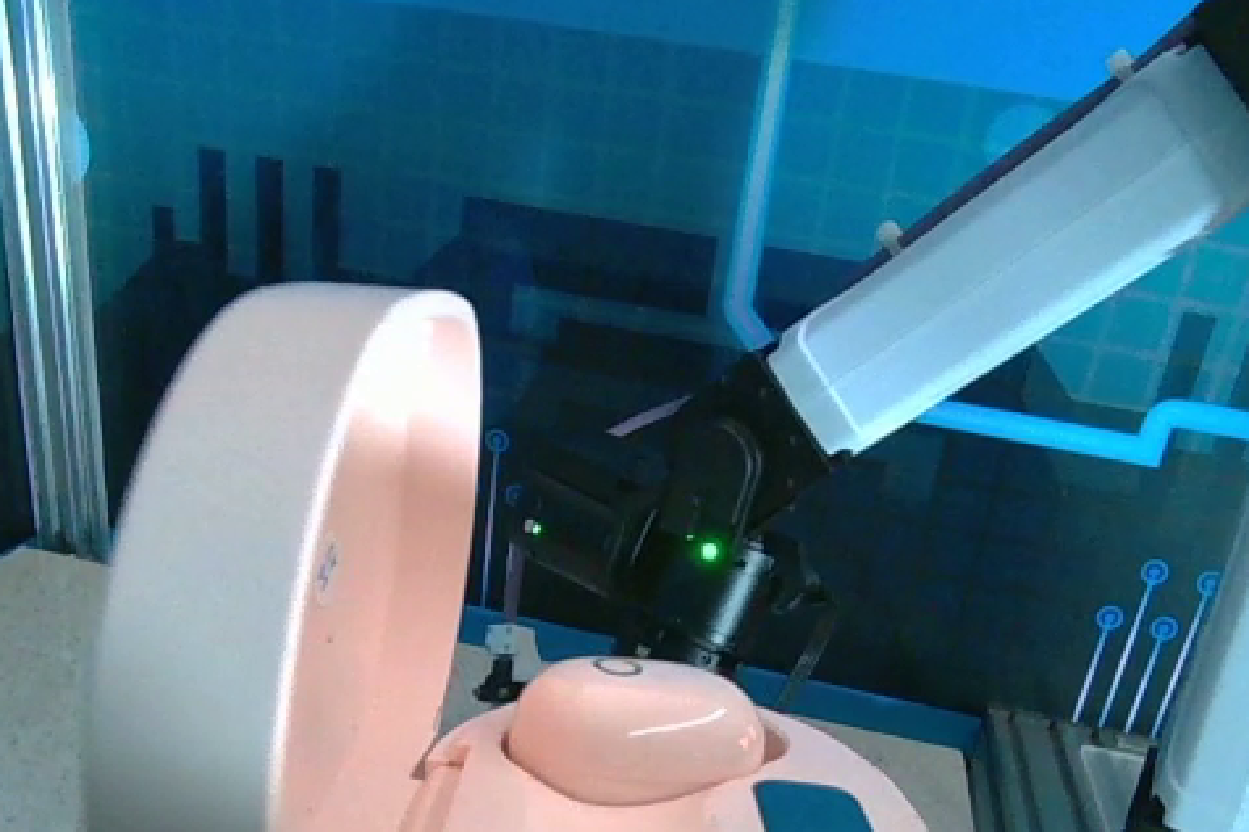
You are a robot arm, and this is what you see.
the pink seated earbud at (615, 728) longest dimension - 2.0 cm.
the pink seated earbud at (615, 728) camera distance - 7.8 cm.
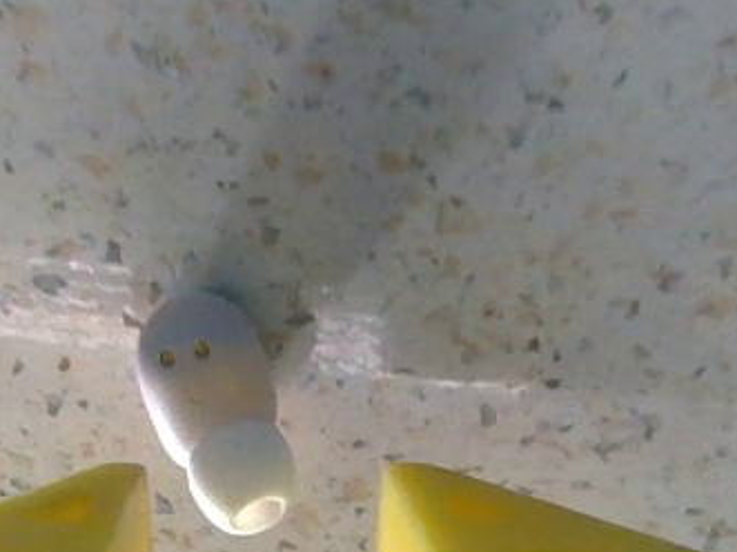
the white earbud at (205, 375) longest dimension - 2.8 cm.
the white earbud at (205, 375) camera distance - 9.8 cm.
